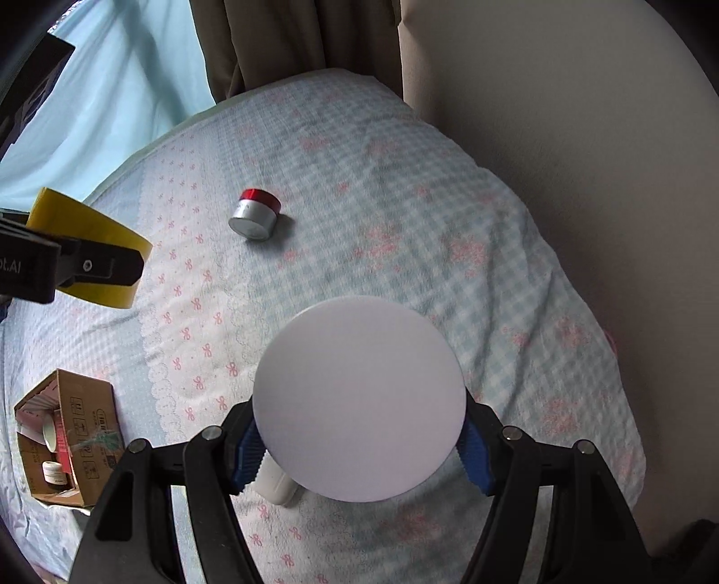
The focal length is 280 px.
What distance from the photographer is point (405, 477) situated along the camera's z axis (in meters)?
0.07

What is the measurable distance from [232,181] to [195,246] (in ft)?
0.37

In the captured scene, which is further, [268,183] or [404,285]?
[268,183]

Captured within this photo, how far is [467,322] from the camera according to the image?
249mm

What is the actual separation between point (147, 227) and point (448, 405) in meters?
0.48

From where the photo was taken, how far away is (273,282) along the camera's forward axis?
0.933 ft

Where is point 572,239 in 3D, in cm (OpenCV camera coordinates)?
(37.0, -11.9, 36.3)

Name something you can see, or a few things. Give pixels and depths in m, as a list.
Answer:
- white-lidded jar [358, 397]: 0.078 m
- bedspread [449, 234]: 0.282 m

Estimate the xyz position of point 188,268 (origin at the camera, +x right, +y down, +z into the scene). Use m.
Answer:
(-0.219, -0.050, 0.301)

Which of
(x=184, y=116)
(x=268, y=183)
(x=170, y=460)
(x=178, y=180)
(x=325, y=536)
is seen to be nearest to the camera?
(x=170, y=460)

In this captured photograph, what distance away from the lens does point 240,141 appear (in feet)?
1.23

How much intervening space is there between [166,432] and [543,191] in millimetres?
675

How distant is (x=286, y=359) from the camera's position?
82 mm

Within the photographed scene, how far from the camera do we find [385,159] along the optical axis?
1.083 feet

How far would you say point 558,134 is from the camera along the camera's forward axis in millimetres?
286

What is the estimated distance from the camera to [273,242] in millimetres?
301

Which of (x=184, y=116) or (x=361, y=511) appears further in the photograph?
(x=184, y=116)

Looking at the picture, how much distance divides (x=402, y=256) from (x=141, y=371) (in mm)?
351
